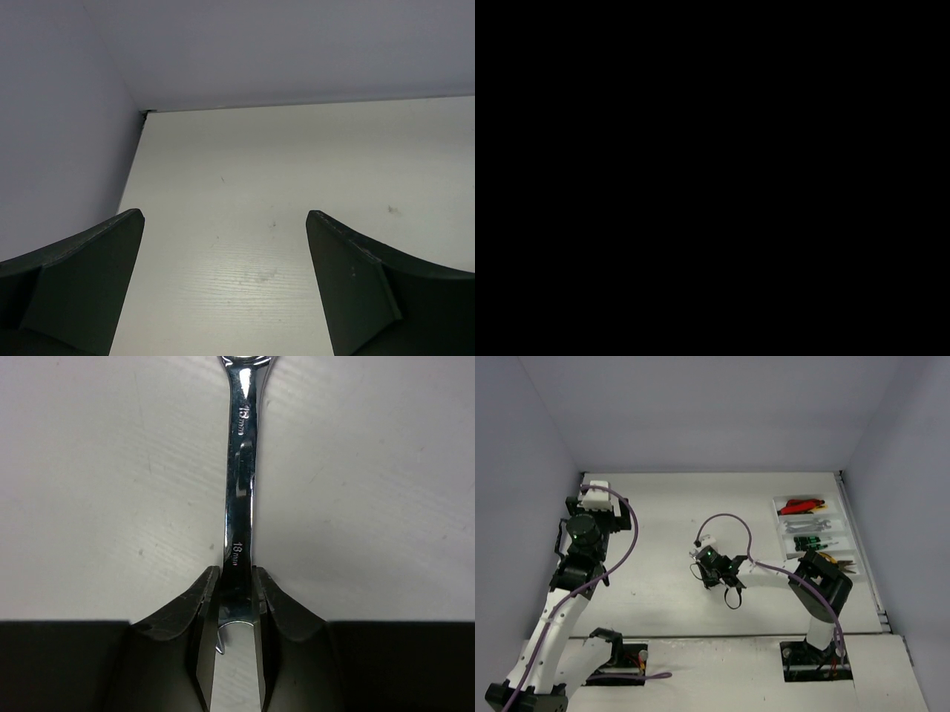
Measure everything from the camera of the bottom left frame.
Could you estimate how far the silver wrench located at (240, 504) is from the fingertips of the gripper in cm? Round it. 4 cm.
